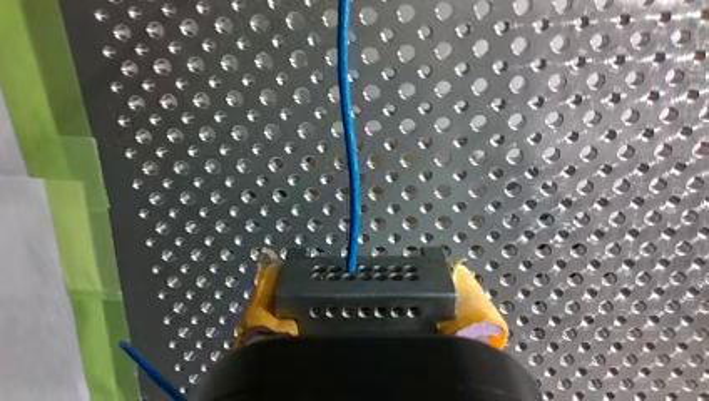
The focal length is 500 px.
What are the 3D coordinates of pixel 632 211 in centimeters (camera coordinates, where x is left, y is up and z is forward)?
(-16.1, 0.2, 29.5)

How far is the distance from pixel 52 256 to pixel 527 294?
12.58 inches

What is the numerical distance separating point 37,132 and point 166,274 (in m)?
0.12

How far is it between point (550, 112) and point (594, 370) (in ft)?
0.58

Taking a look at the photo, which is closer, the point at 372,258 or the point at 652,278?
the point at 372,258

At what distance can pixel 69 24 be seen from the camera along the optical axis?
0.29m

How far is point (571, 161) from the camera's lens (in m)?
0.29

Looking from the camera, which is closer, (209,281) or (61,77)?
(61,77)

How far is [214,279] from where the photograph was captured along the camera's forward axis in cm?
33.9

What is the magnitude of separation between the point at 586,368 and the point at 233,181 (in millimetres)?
262

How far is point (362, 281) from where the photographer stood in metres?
0.12

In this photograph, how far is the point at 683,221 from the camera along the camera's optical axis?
0.965 feet

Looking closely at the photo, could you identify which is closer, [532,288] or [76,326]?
[532,288]

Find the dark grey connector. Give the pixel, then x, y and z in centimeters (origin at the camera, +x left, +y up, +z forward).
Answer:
[365,293], at (-0.2, -1.8, 11.4)

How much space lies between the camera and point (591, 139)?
0.28 meters

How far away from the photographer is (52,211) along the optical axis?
0.33 metres

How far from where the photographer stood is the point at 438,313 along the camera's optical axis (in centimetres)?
11.4

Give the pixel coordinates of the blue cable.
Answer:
[351, 142]

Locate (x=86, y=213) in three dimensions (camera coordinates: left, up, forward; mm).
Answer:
(177, 1, 330)
